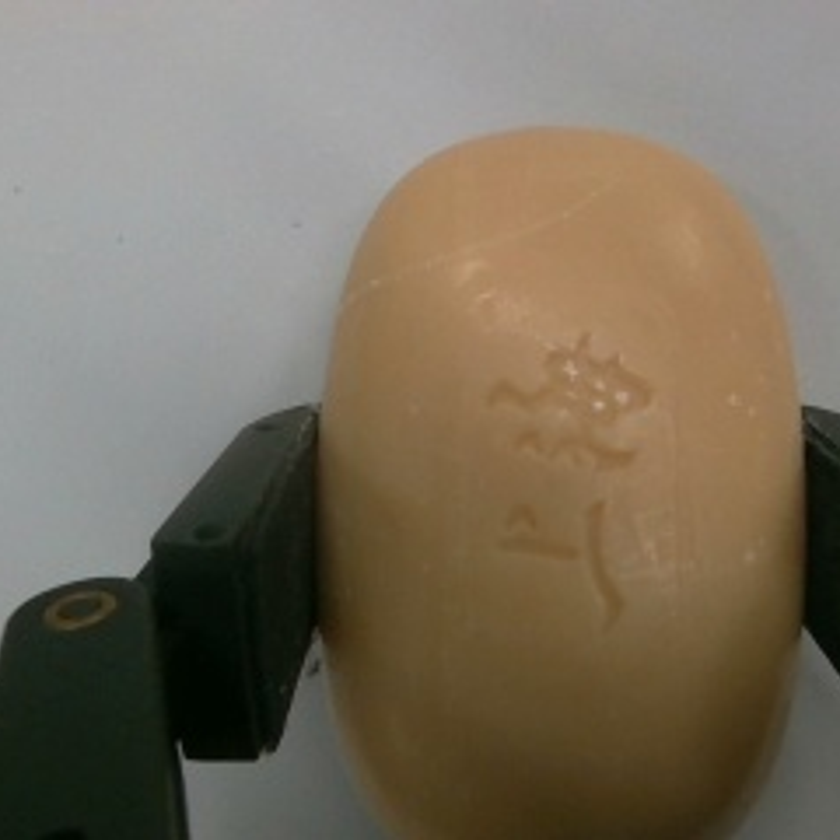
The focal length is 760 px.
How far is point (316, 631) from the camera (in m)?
0.086
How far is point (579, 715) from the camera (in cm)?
7.0
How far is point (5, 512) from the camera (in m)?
0.107
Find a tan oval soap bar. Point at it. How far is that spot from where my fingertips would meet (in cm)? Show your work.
Where the fingertips would meet: at (552, 463), depth ≈ 11.2 cm
Tan oval soap bar: at (561, 446), depth ≈ 7.1 cm
Ahead = object depth - fingertip depth = 7.1 - 11.2 = -4.1 cm
Right of the fingertips ≈ -0.2 cm
Down from the fingertips ≈ -0.4 cm
Total distance = sqrt(ahead^2 + right^2 + down^2) = sqrt((-4.1)^2 + (-0.2)^2 + (-0.4)^2) = 4.1 cm
